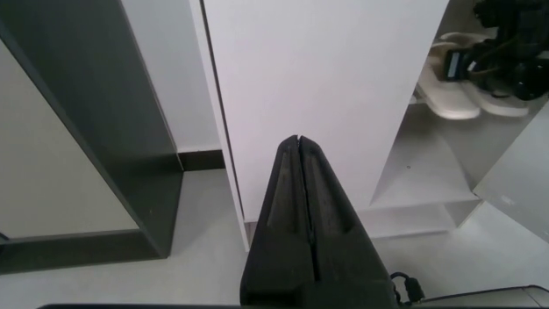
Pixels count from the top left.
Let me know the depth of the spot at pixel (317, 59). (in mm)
328

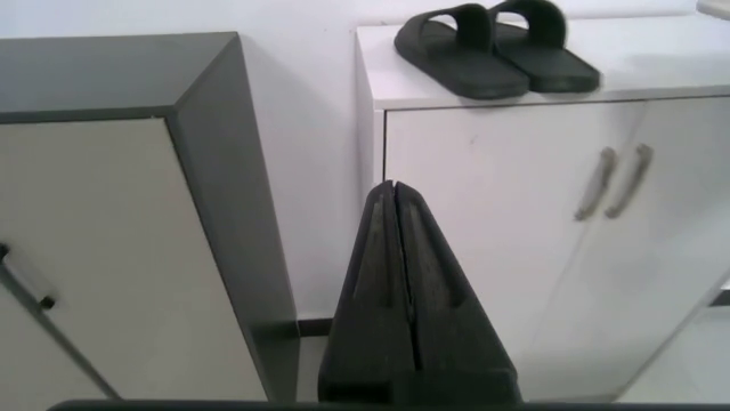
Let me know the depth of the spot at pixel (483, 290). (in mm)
550

